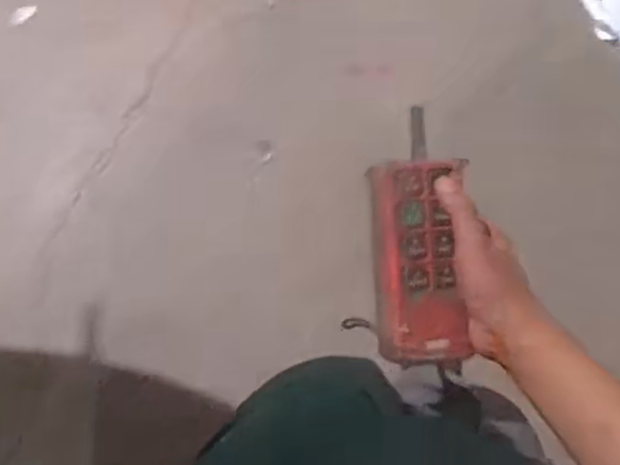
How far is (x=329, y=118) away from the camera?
171.8cm

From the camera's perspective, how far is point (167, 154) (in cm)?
158.2

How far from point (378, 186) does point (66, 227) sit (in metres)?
1.145

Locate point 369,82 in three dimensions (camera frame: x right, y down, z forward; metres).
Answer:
(0.141, -0.360, 1.733)

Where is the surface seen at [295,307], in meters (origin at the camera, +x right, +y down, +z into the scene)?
(-0.037, 0.175, 1.705)

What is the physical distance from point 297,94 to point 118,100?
1.420 ft

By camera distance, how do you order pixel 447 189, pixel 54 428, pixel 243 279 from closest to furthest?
pixel 447 189 < pixel 54 428 < pixel 243 279

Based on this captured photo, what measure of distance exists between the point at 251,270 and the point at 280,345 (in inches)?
7.31

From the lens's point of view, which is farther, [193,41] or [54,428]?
[193,41]

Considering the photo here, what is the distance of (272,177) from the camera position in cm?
166.1

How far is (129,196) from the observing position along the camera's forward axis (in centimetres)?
157.8

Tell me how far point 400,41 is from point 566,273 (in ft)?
2.164

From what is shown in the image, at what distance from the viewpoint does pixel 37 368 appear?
4.776ft

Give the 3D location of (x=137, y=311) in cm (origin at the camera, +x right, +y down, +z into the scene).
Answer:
(-38.1, 17.4, 157.5)

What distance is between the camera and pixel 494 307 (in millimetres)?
550

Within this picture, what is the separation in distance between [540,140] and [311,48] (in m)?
0.599

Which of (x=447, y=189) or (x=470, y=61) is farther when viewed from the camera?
(x=470, y=61)

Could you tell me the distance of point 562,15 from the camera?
1.730 m

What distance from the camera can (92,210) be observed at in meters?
1.557

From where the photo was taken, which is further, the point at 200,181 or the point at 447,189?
the point at 200,181

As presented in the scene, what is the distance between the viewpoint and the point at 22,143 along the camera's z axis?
68.61 inches

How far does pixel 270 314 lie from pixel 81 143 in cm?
64.0

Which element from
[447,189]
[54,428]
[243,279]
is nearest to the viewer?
[447,189]
